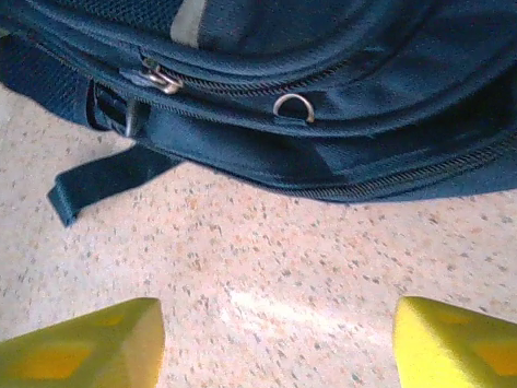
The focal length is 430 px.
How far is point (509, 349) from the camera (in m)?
0.070
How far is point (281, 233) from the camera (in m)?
0.221
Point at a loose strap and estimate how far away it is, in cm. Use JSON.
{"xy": [101, 181], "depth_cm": 25.3}
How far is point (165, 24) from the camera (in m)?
0.117
